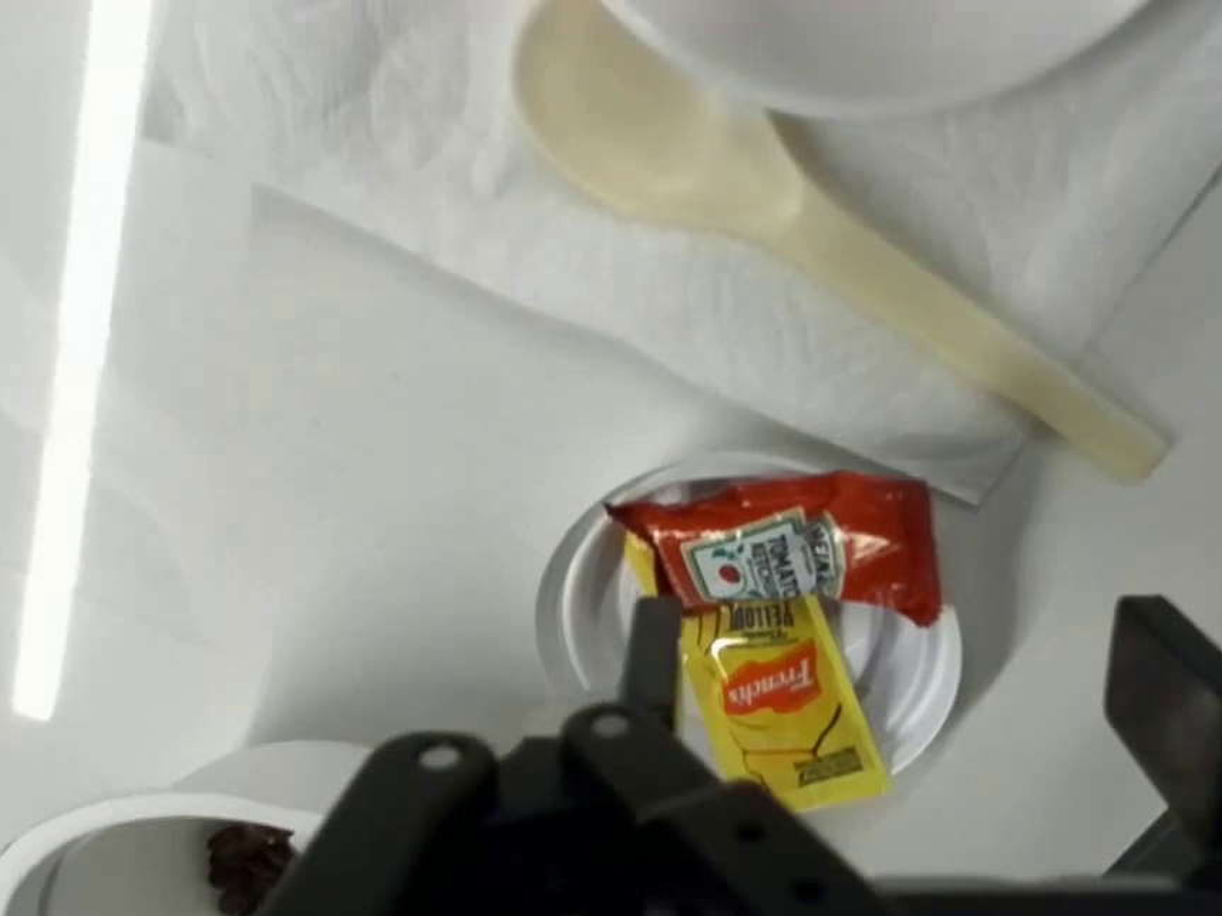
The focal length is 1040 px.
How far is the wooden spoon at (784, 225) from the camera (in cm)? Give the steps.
Physical span ≈ 14.5 cm
Edge pixels: (515, 48), (1152, 467)
Span in the image = sqrt((1152 - 515)^2 + (467 - 48)^2) = 762 px
Distance = focal length * physical span / span in the image = 1040 * 14.5 / 762 = 19.8 cm
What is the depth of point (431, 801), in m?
0.106
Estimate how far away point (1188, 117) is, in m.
0.181
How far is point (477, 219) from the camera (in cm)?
19.8
